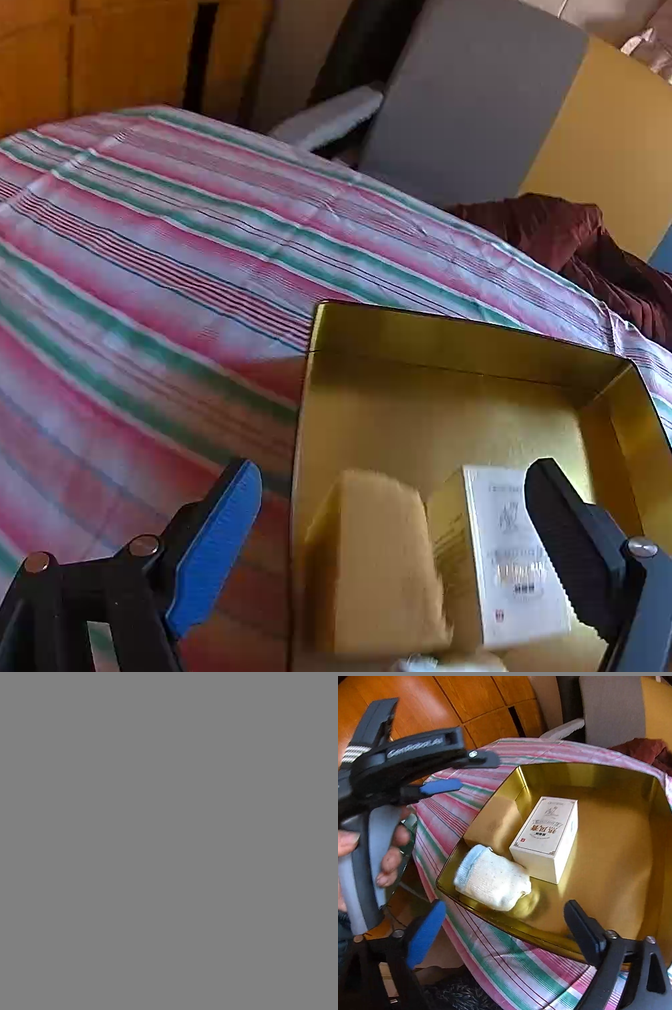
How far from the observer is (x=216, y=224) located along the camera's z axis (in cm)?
36.9

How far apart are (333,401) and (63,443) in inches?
7.16

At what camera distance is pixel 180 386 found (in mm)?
256

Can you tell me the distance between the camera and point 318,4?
94.7cm

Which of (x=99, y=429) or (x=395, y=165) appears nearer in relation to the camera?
(x=99, y=429)

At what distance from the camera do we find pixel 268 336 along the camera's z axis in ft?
0.972

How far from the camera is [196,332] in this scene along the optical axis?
0.938ft

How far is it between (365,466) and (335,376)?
6.8cm

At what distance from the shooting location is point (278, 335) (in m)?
0.299

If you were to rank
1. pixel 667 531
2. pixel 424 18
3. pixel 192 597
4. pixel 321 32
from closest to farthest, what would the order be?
pixel 192 597 → pixel 667 531 → pixel 424 18 → pixel 321 32

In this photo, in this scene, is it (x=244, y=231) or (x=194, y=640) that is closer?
(x=194, y=640)

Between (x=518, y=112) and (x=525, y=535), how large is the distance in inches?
34.67

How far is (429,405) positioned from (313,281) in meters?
0.141

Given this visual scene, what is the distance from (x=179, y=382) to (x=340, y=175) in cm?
33.1

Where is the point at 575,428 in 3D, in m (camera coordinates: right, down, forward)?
(0.195, 0.076, 0.291)

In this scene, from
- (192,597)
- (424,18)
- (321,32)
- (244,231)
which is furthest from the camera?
(321,32)

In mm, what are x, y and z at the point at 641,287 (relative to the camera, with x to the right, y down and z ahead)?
(464, -79, 501)

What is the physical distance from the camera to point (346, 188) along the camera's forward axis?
18.02 inches

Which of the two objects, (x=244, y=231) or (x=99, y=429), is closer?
(x=99, y=429)

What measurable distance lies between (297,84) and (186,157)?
91.3 cm

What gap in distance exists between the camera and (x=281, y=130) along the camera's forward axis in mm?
580

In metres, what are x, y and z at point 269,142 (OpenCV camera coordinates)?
(-0.095, -0.257, 0.504)

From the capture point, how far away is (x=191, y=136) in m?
0.480
